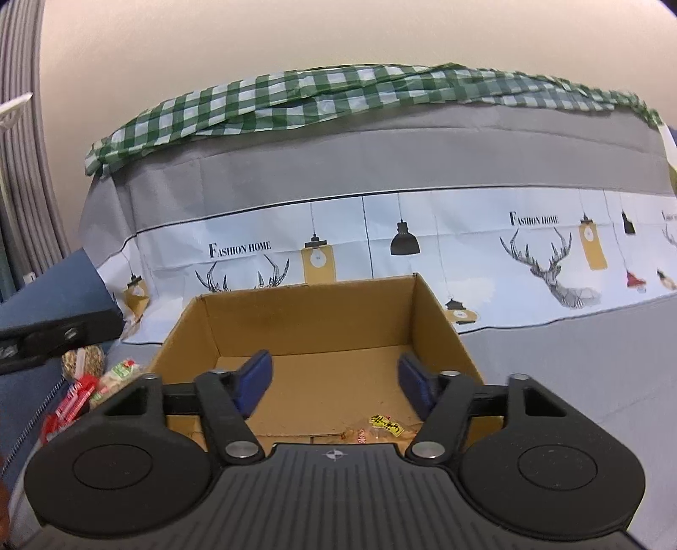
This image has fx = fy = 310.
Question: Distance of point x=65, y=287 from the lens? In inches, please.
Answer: 16.5

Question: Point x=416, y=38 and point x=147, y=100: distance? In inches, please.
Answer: 28.0

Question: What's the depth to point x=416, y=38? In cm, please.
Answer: 58.9

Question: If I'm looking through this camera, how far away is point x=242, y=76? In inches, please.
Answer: 24.7

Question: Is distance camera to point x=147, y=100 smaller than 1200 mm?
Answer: yes

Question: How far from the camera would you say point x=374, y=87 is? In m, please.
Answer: 0.531

